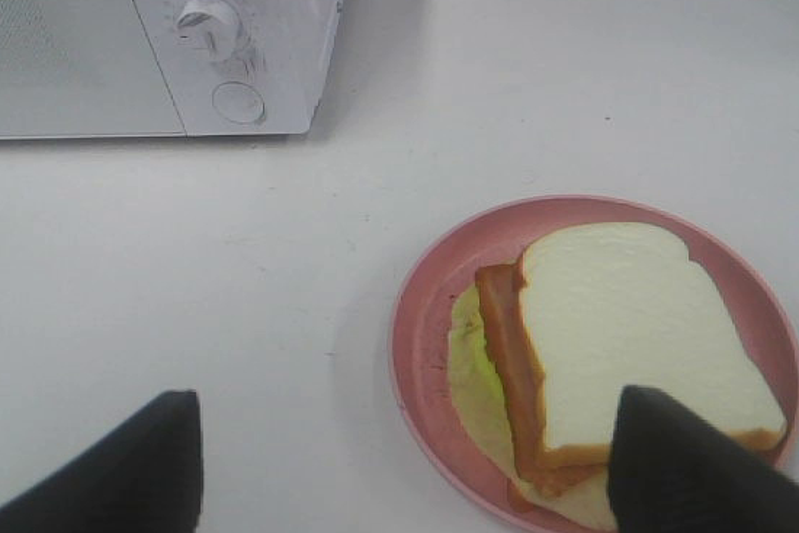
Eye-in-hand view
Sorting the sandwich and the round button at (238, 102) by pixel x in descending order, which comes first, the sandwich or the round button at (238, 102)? the sandwich
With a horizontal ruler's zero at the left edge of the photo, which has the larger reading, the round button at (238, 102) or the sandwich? the sandwich
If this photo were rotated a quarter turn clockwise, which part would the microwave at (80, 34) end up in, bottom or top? top
